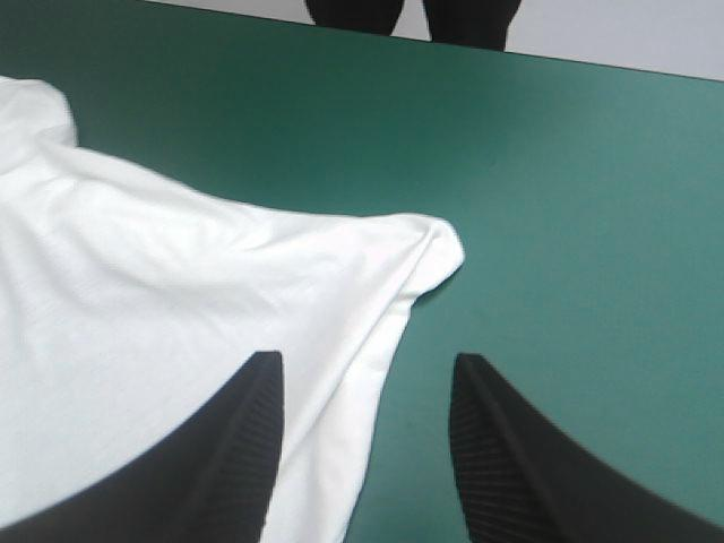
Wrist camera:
Is the T-shirt at (170,294) located at the right of the gripper, in this picture? (yes/no) -> no
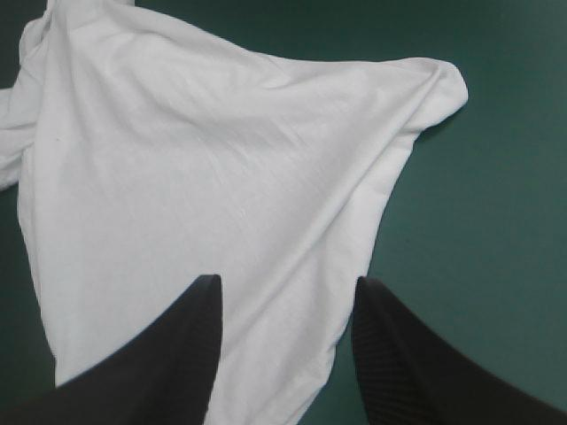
Is the T-shirt at (194,176) located at the right of the gripper, in this picture? (yes/no) -> no
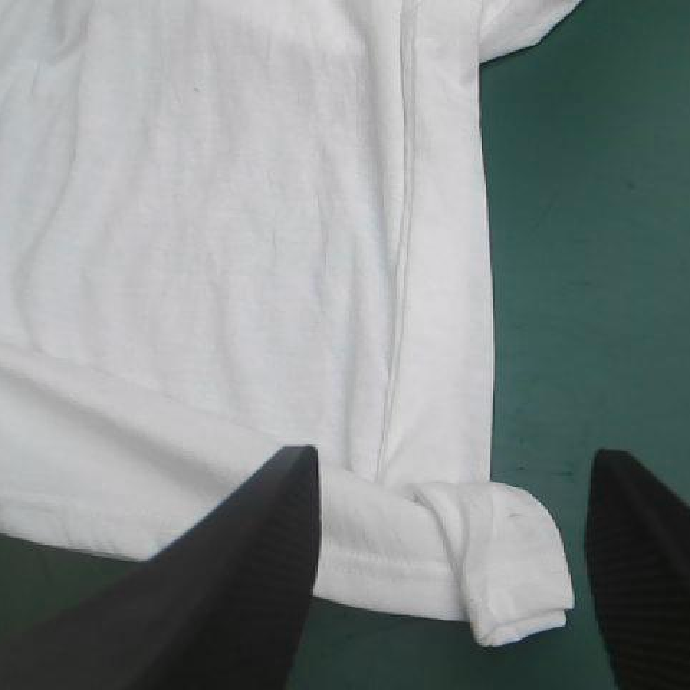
Is the T-shirt at (219,246) located at the right of the gripper, in this picture? (yes/no) -> no
